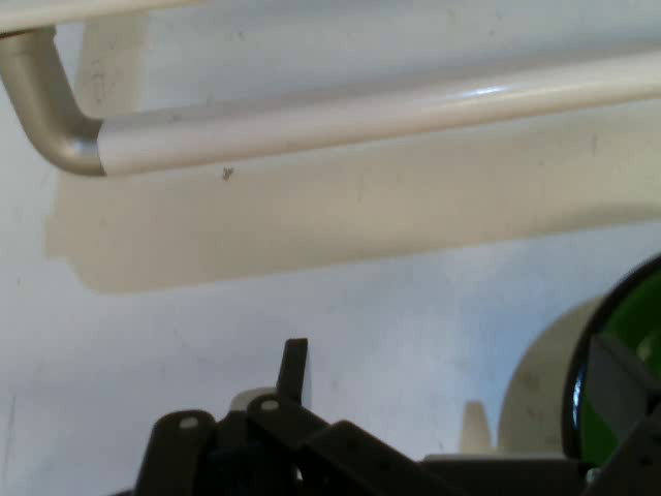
the spot at pixel column 235, row 53 or the spot at pixel column 523, row 367 in front: the spot at pixel column 523, row 367
the spot at pixel column 148, row 101 depth value: 332 millimetres
viewer distance to the spot at pixel column 611, row 229: 295 millimetres
the spot at pixel column 332, row 29 camera depth: 337 millimetres
range to the spot at pixel column 244, row 95: 328 millimetres
the spot at pixel column 66, row 331 range from camera: 300 millimetres
the spot at pixel column 244, row 95–the spot at pixel column 332, row 29 distance: 60 millimetres
